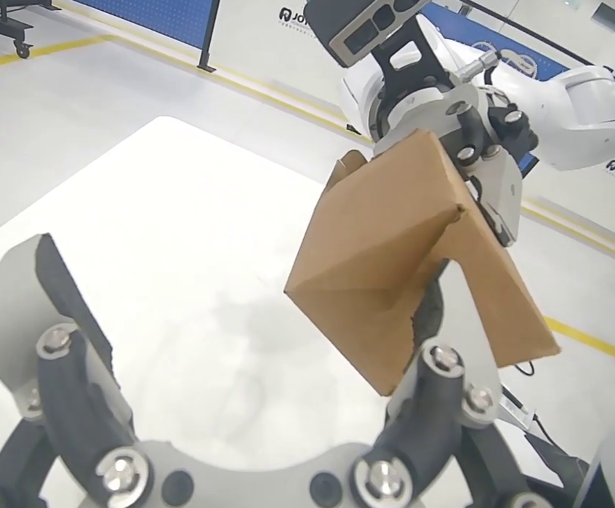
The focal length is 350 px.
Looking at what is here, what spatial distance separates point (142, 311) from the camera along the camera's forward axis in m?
0.340

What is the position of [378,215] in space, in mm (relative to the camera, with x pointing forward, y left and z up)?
(152, -29, 16)

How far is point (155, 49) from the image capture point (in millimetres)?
2816

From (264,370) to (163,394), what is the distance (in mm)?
105

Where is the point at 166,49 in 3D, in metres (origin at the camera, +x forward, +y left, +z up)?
(2.863, 1.235, 1.820)

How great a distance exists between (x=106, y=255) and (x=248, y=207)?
0.246m

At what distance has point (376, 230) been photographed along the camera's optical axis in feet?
0.470

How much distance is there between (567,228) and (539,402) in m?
2.362

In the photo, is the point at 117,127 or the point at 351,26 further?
the point at 117,127

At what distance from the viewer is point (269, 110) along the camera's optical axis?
2742mm

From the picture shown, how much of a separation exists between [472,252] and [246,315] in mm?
310

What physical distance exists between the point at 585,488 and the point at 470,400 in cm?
78.5

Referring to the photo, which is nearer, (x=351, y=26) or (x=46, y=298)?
(x=46, y=298)

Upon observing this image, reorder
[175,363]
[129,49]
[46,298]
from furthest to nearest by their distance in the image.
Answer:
[129,49] > [175,363] > [46,298]

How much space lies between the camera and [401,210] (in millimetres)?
142

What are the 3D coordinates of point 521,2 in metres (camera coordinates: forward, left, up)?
(4.455, -2.702, 3.147)

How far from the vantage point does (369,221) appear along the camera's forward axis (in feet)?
0.502

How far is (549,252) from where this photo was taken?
2.763 m

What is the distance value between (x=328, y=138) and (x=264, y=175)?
2.268 m

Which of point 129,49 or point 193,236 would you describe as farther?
point 129,49

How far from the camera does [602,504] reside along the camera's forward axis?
1.944 feet

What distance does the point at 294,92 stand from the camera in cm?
299.3

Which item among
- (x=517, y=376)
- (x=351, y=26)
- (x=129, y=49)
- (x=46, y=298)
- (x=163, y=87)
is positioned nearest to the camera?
(x=46, y=298)
